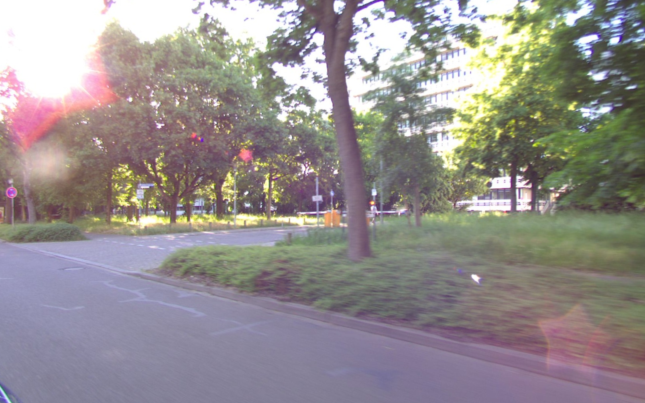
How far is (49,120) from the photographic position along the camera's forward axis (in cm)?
2332

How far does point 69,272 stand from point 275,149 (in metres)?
17.5

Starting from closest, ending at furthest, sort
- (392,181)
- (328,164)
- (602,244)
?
(602,244) < (328,164) < (392,181)

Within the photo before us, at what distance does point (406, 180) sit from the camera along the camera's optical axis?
14469 mm

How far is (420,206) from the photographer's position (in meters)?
14.7

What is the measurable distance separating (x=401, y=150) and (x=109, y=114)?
1882 centimetres

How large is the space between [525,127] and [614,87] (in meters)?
15.4

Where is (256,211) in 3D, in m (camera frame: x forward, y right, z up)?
(69.96, -11.48, -1.73)

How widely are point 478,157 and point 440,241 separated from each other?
12838 mm

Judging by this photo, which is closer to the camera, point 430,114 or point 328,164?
point 430,114

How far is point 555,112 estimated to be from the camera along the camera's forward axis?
19738 mm

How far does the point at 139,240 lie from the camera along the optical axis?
2121 centimetres

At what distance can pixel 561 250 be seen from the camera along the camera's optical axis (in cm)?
945

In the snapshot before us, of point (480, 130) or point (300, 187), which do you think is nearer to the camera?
point (480, 130)

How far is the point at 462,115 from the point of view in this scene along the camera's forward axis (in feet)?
44.3

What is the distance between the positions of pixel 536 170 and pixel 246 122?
20825mm

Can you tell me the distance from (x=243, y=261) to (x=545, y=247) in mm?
7478

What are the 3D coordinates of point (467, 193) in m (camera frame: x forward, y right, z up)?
(46.79, 16.96, 0.91)

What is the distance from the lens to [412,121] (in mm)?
17189

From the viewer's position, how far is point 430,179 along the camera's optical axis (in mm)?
15494

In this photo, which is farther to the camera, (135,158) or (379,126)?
(379,126)

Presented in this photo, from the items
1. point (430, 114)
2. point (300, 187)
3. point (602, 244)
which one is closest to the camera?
point (602, 244)

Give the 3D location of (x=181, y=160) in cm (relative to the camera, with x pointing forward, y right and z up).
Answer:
(2385, -837, 234)
